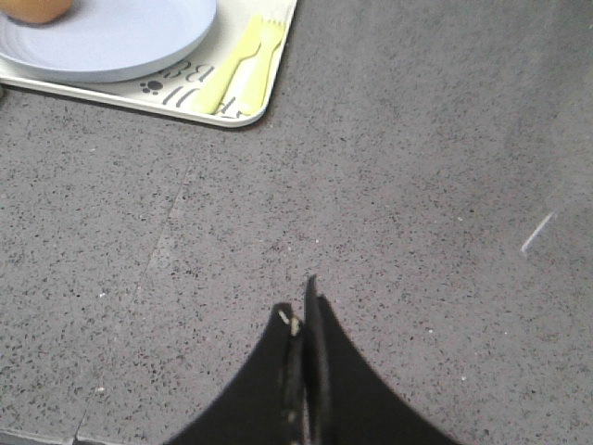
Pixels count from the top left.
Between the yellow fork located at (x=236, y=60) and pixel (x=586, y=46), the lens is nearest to the yellow fork located at (x=236, y=60).
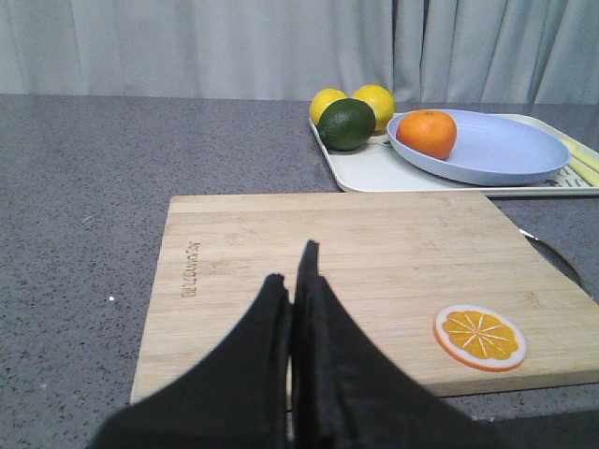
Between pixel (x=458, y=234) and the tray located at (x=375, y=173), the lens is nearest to pixel (x=458, y=234).
